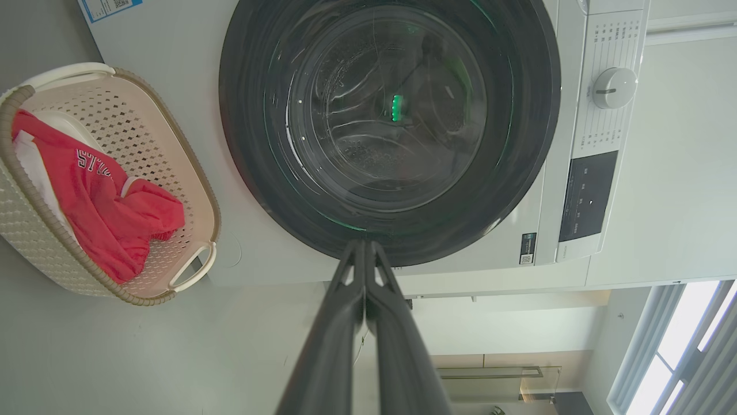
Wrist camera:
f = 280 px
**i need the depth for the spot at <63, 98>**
303 millimeters.

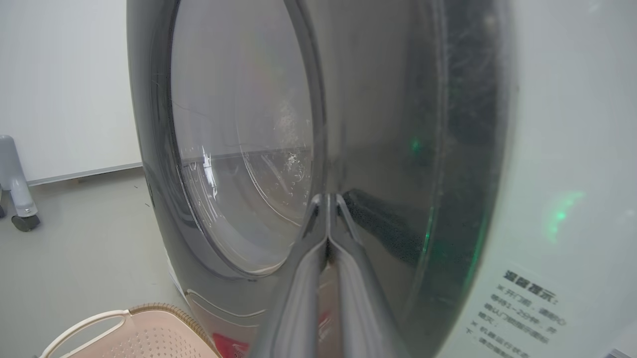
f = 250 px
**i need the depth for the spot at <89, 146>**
761 millimeters.

